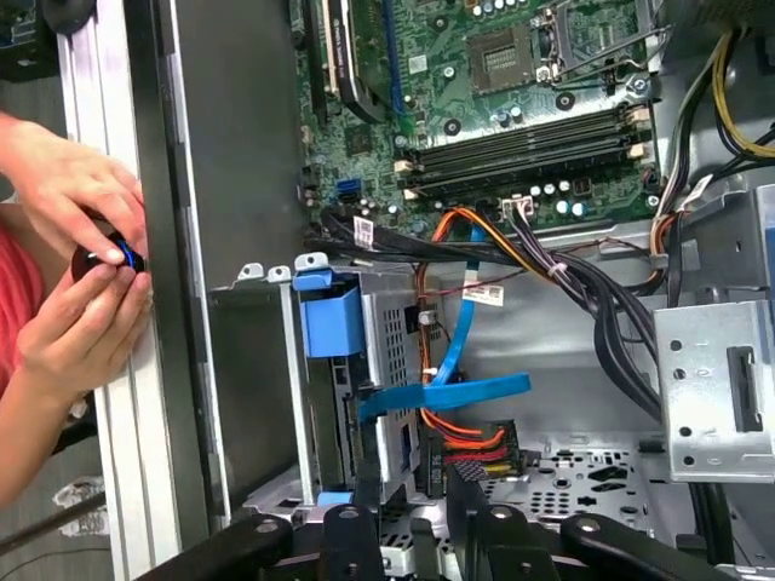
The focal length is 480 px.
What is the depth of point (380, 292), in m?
0.247
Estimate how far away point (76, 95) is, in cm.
50.5
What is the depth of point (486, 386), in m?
0.189
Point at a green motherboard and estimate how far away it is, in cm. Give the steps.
Pixel: (461, 73)
Endpoints: (302, 118), (649, 118)
Size in pixels = 649 − 302 = 347 px
Actual size ≈ 24.7 cm
Distance = focal length × actual size / size in pixels = 480 × 24.7 / 347 = 34.2 cm
